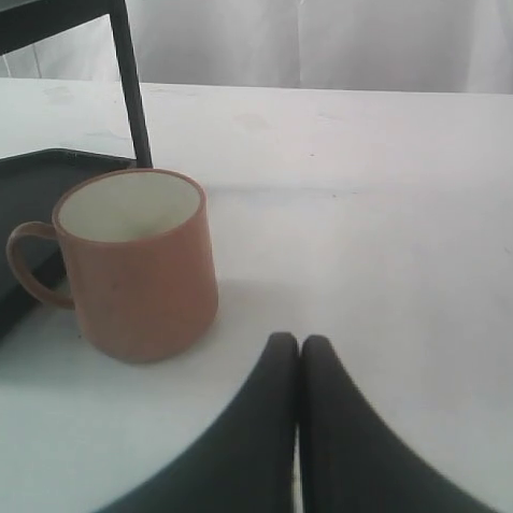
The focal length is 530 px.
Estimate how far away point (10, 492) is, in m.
0.254
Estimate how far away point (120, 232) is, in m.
0.343
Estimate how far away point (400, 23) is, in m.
0.720
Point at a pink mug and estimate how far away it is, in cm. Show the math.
Pixel: (141, 266)
Endpoints: (19, 281), (212, 256)
Apparent span = √((212 - 19)² + (281 - 256)²) = 195 px
Physical span ≈ 11.3 cm
Distance from the camera = focal length × physical span / apparent span = 530 × 11.3 / 195 = 30.7 cm
